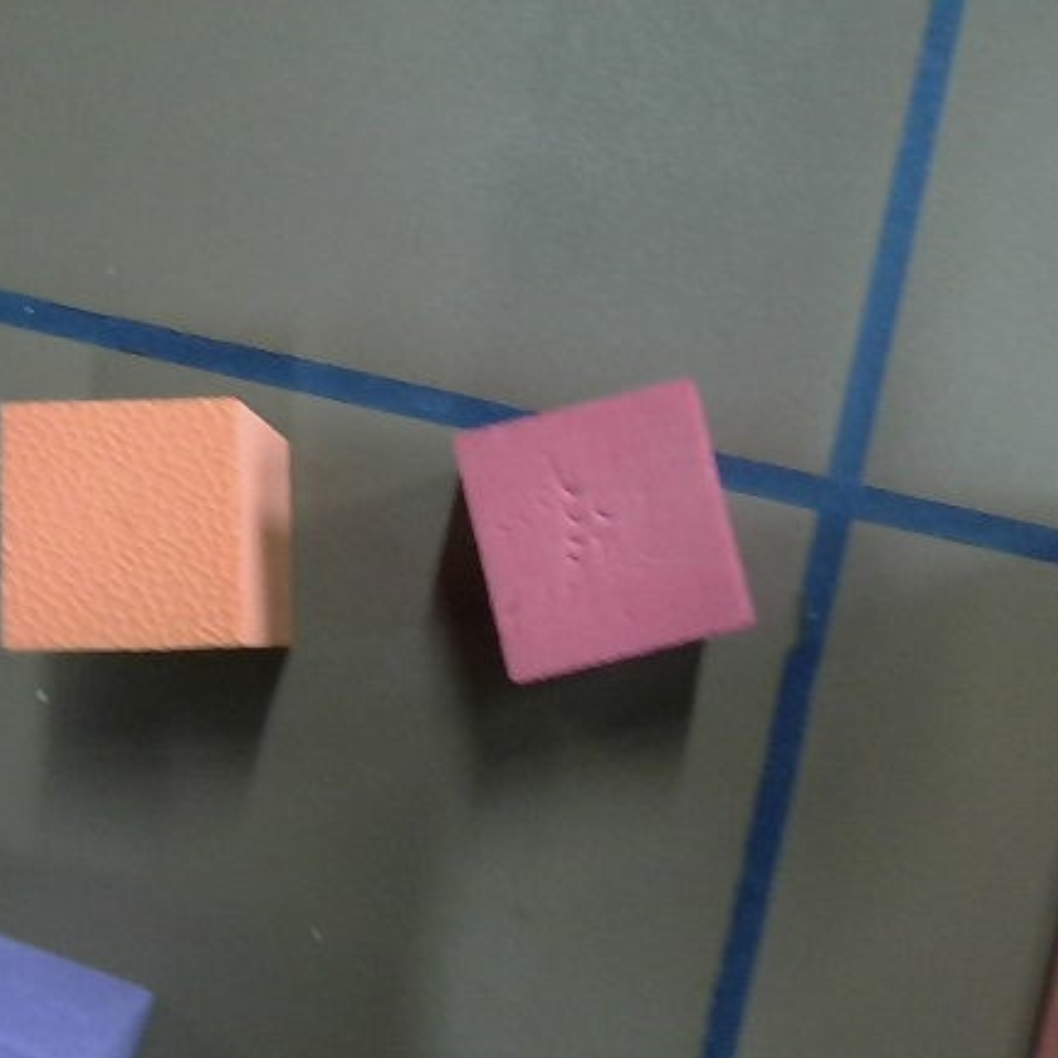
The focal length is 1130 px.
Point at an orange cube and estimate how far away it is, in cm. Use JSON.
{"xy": [142, 507], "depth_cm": 27.3}
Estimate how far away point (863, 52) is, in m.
0.33
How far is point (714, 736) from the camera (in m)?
0.32
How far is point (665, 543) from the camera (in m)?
0.27
